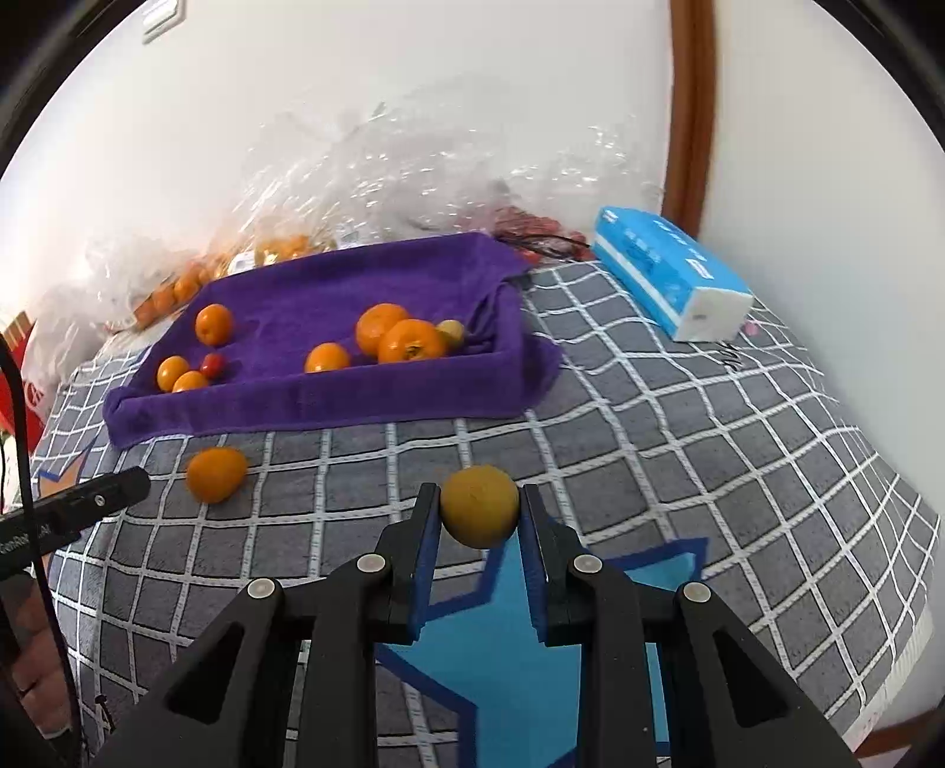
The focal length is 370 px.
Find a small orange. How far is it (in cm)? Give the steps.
Position in the image: (411, 339)
Edges: (380, 342), (443, 336)
Size in the image = √((443 − 380)² + (342 − 336)²) = 63 px
Real size ≈ 3.9 cm
Depth = focal length × real size / size in the image = 370 × 3.9 / 63 = 22.9 cm
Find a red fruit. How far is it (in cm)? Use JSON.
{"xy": [211, 366], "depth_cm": 23.7}
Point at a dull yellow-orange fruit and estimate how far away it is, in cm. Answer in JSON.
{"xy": [218, 470], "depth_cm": 16.7}
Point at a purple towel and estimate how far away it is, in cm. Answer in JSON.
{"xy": [290, 308], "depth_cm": 32.1}
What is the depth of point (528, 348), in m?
0.24
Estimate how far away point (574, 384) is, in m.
0.23
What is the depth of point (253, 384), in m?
0.20
